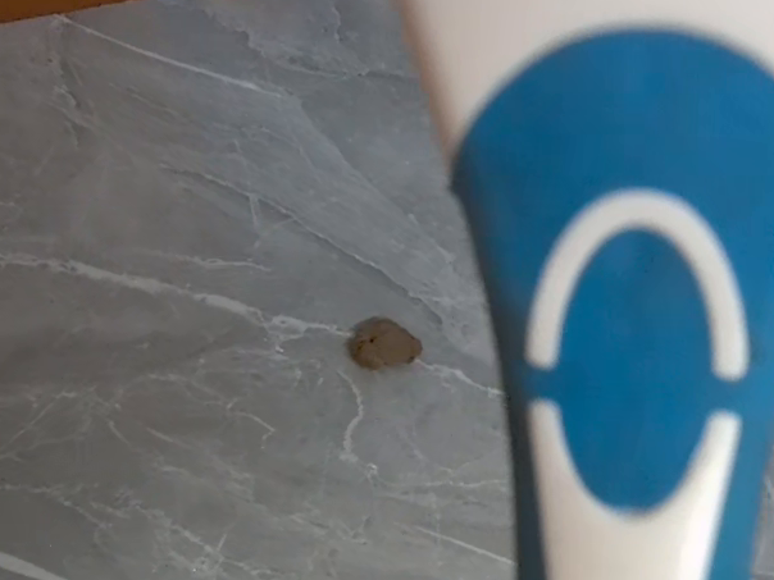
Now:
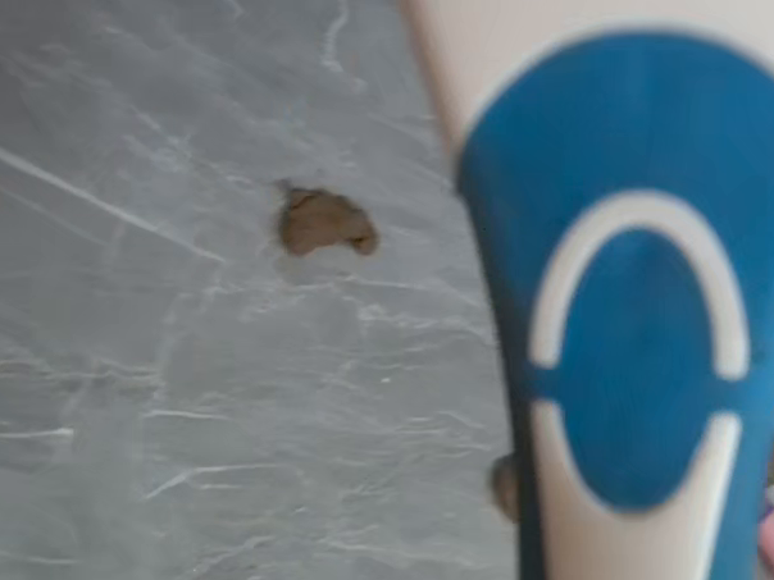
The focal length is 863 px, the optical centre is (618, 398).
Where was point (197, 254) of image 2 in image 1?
out of view
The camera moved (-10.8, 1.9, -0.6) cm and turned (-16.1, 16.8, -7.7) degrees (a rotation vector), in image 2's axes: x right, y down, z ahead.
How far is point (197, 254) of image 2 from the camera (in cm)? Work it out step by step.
Same point in image 1: out of view, so can't triangulate
Estimated depth ~ 28.7 cm
